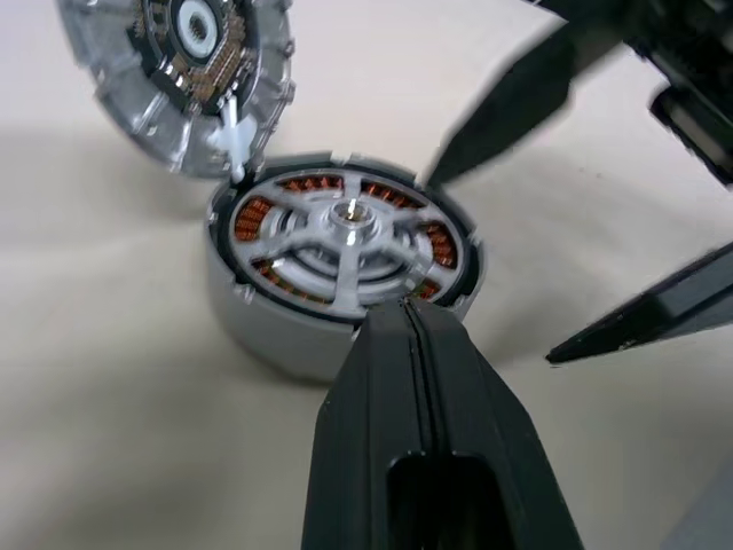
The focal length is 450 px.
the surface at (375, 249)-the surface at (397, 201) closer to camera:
The surface at (375, 249)
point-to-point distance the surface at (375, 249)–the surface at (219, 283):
4.8 cm
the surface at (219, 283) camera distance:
12.7 cm
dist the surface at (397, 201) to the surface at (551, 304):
7.4 cm
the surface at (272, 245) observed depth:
13.6 cm
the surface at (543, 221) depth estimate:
22.2 cm
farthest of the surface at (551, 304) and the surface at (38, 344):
The surface at (551, 304)
